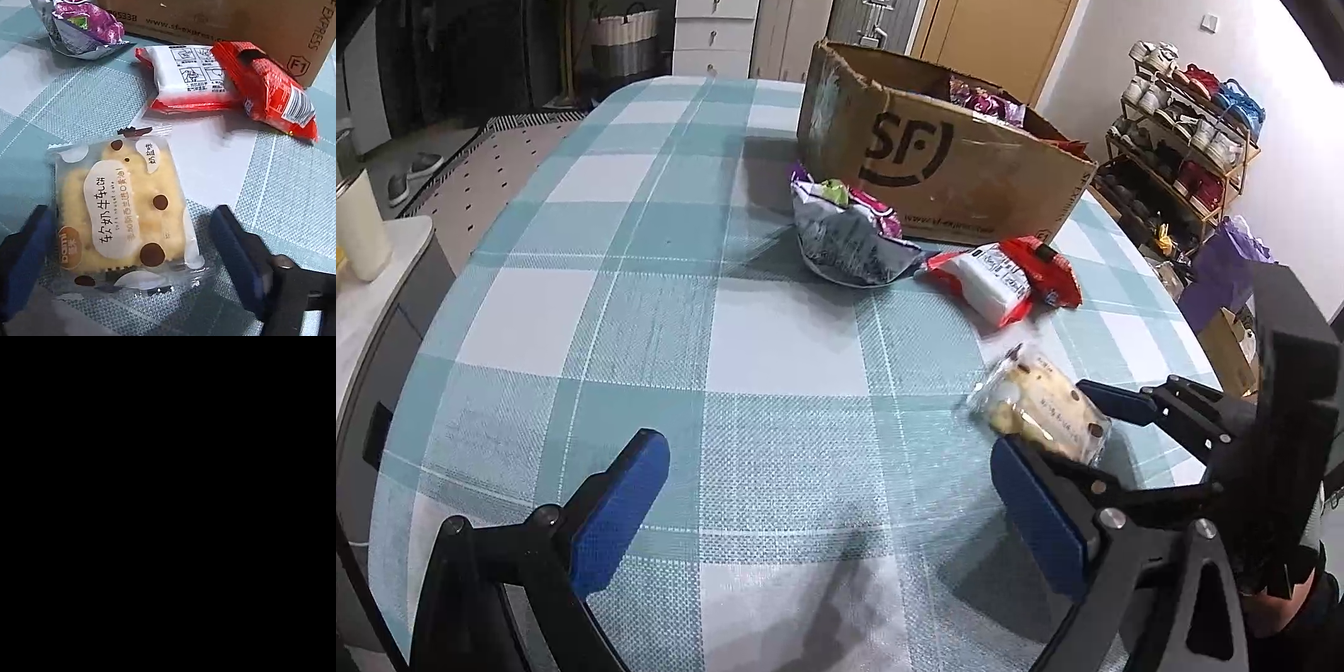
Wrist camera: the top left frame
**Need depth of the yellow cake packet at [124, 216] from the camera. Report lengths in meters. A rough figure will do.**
It's about 0.12 meters away.

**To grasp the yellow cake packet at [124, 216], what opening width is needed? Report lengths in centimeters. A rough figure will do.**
Close to 6 centimeters.

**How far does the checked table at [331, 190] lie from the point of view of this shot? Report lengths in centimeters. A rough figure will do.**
About 14 centimeters from the camera.

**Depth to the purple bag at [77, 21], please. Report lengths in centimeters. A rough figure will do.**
I'd say 18 centimeters.

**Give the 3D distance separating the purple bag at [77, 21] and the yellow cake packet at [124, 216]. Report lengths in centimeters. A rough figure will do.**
roughly 15 centimeters

